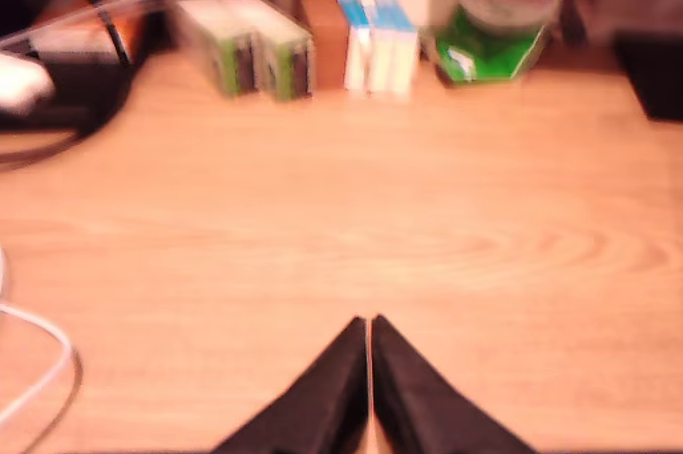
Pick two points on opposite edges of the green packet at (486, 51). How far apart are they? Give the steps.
Actual size: about 9.4 cm
Edges: (430, 38), (532, 62)
Apparent size = sqrt((532 - 430)^2 + (62 - 38)^2) = 105 px
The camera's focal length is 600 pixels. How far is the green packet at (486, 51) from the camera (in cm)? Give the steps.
Distance = focal length * actual size / apparent size = 600 * 9.4 / 105 = 53.7 cm
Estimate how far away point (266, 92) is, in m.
0.49
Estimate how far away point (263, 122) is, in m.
0.45
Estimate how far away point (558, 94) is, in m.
0.50
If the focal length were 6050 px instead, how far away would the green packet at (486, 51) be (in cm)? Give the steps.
Distance = focal length * actual size / apparent size = 6050 * 9.4 / 105 = 541.6 cm
